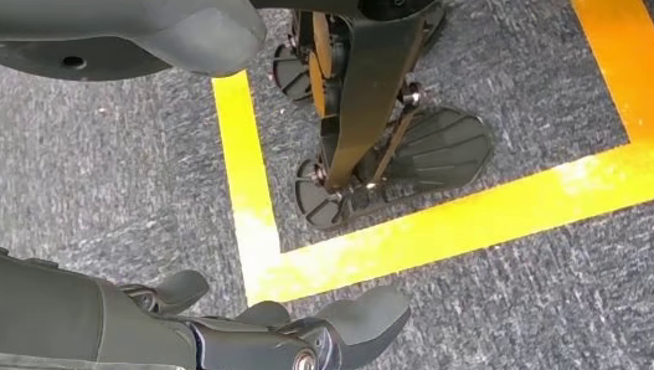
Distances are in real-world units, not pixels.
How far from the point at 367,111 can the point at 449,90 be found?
0.286m

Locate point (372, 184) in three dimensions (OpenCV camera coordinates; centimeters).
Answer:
(5.4, -0.1, 66.3)

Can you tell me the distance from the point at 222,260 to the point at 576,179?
477 mm

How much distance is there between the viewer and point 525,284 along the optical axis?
633mm

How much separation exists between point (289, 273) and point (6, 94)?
80.4 centimetres

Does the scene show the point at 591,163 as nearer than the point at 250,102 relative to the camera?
Yes

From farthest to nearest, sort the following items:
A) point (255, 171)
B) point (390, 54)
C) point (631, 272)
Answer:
point (255, 171), point (631, 272), point (390, 54)

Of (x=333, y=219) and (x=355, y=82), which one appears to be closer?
(x=355, y=82)

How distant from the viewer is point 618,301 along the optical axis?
23.52 inches

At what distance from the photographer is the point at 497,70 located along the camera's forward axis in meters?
0.702

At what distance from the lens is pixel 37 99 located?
3.445 ft

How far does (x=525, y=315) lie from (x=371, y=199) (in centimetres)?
22.1

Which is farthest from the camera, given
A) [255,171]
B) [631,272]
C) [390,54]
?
[255,171]

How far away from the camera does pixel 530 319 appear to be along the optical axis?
0.623m

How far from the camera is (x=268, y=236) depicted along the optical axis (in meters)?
0.772

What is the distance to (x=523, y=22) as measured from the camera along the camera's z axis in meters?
0.702

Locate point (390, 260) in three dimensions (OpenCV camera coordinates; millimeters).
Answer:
(78, 95, 697)

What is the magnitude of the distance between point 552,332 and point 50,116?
948 mm

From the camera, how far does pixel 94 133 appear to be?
3.143 ft

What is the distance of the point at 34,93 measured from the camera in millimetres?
1059

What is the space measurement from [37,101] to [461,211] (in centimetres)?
87.4

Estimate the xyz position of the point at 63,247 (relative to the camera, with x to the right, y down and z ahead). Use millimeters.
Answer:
(-479, 115, 926)
